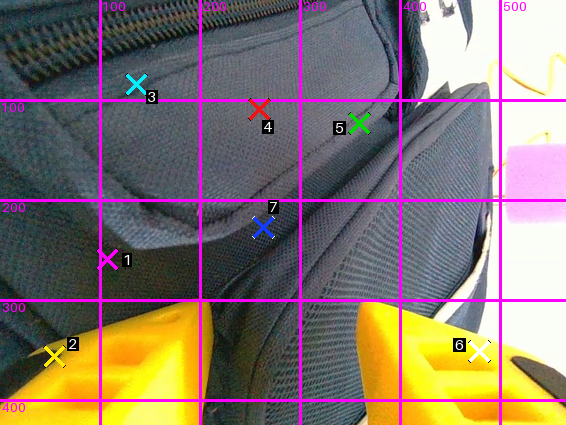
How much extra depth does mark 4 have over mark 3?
I'd say 2.0 cm.

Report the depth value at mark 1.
The depth is 7.6 cm.

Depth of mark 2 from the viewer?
Close to 6.3 cm.

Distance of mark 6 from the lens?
Mark 6 sits about 6.6 cm away.

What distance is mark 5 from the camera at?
That's 12.0 cm.

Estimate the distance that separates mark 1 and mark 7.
Close to 4.2 cm.

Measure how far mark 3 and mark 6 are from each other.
Around 8.5 cm.

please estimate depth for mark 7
Roughly 10.0 cm from the viewpoint.

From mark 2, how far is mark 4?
The distance is about 6.9 cm.

